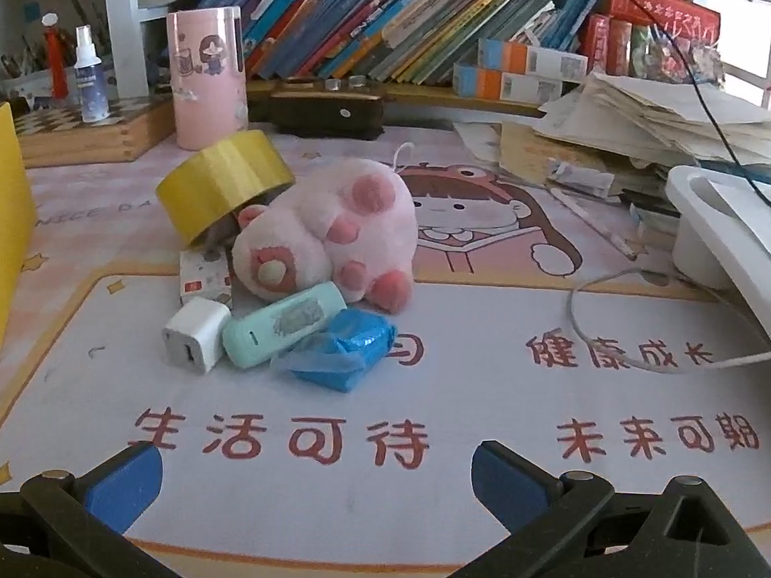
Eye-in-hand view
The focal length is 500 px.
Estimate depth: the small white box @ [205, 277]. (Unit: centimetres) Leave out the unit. 29.2
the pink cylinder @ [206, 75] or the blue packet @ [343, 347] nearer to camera blue packet
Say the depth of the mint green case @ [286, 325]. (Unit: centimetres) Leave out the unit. 25.1
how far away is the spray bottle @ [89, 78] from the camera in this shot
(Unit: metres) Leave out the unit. 0.476
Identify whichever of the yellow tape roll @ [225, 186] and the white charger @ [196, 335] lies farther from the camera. yellow tape roll
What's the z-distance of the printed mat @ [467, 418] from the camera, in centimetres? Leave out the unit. 22.2
